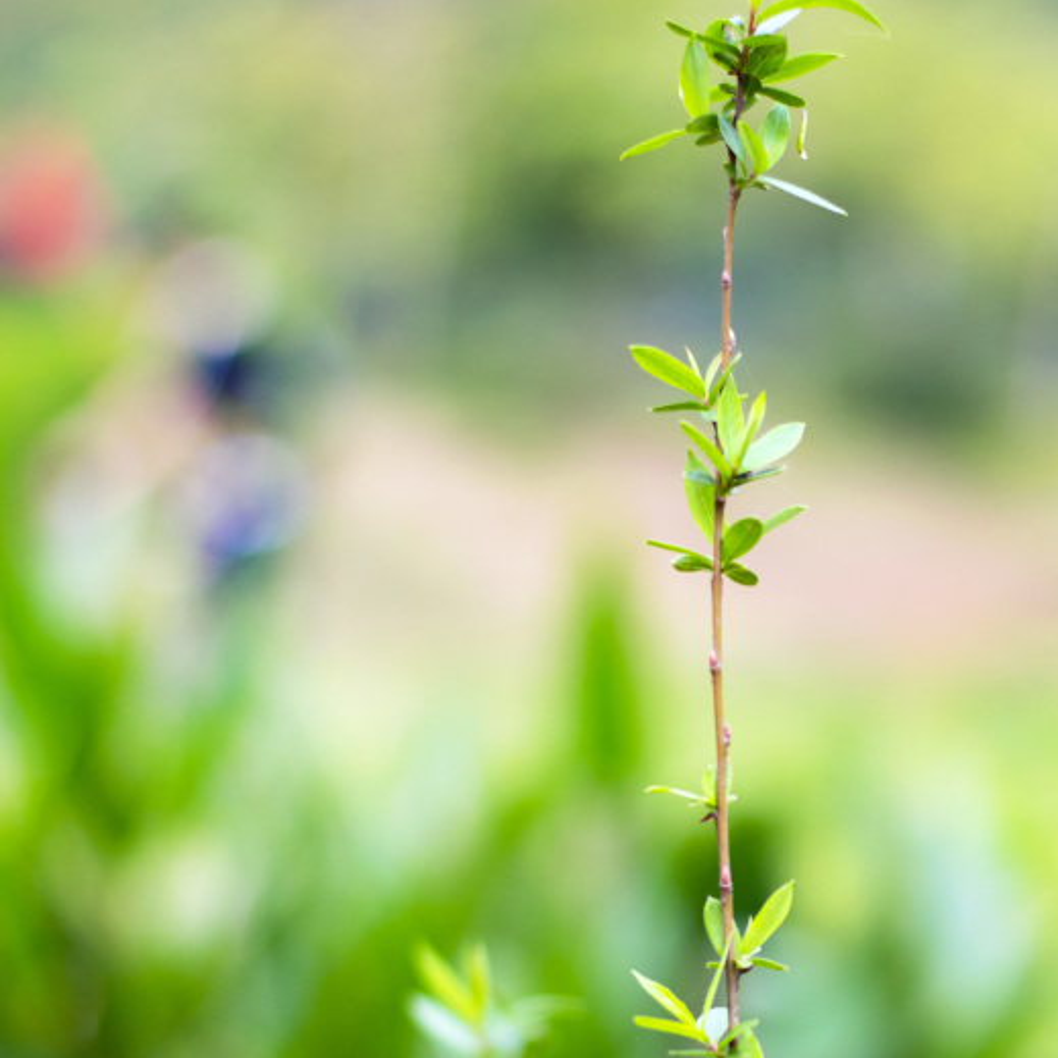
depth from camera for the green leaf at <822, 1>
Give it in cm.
Approx. 55.6 centimetres.
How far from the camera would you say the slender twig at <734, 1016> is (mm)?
Approx. 574 millimetres.
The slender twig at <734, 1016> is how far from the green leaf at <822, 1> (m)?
Approx. 0.207 metres.
